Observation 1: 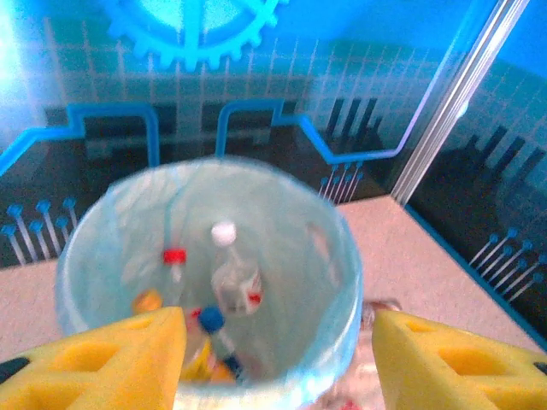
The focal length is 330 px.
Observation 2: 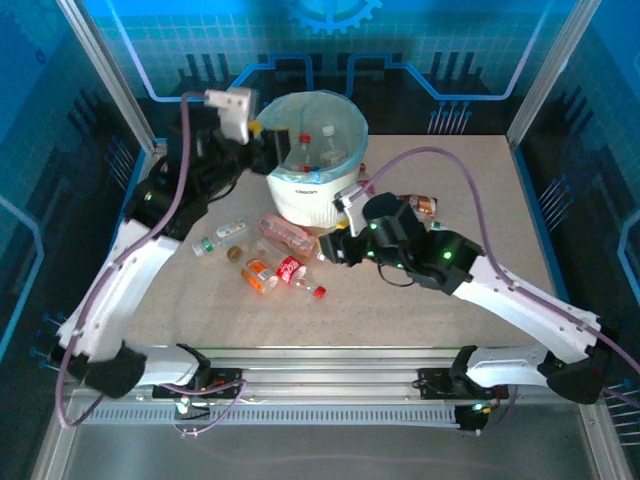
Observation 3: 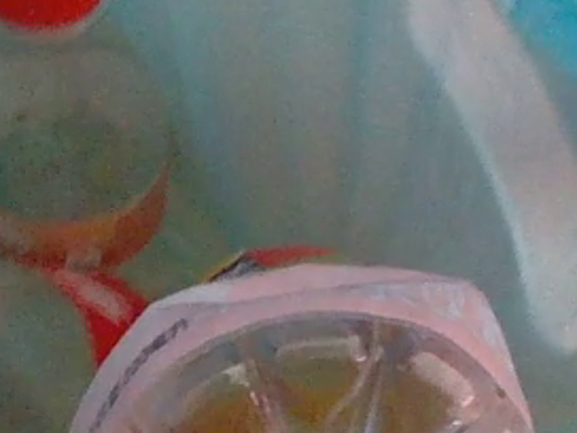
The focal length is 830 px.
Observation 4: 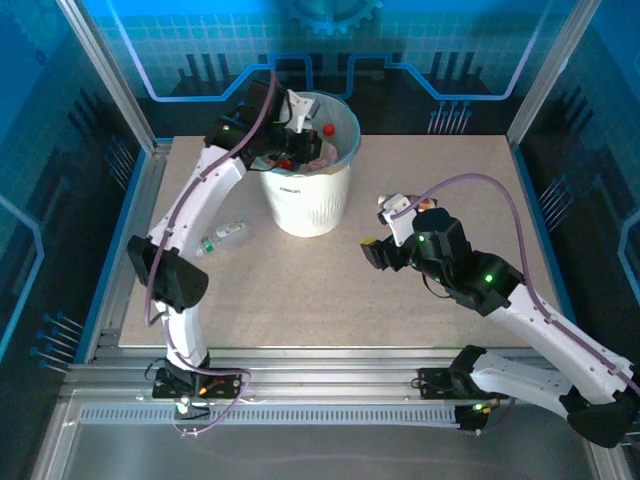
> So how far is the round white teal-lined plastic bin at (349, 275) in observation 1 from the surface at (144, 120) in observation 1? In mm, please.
Around 382 millimeters.
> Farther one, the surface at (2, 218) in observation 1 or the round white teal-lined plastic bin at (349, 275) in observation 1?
The surface at (2, 218) in observation 1.
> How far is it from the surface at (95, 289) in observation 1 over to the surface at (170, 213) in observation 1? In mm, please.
Around 143 millimeters.
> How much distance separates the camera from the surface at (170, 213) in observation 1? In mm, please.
Around 411 millimeters.
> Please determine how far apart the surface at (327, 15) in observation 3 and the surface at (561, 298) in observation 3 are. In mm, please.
Around 99 millimeters.
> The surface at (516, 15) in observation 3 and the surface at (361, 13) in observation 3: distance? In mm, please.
Around 58 millimeters.
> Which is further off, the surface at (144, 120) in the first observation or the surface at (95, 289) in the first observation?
The surface at (144, 120) in the first observation.
